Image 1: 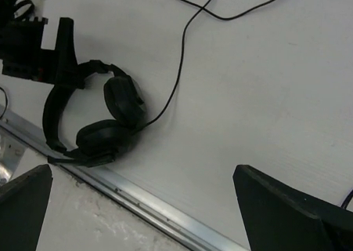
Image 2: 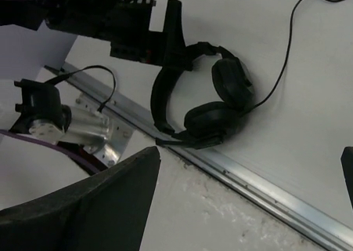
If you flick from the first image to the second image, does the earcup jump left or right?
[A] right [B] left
A
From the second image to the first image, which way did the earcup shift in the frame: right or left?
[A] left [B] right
A
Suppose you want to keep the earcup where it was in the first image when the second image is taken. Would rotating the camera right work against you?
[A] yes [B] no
B
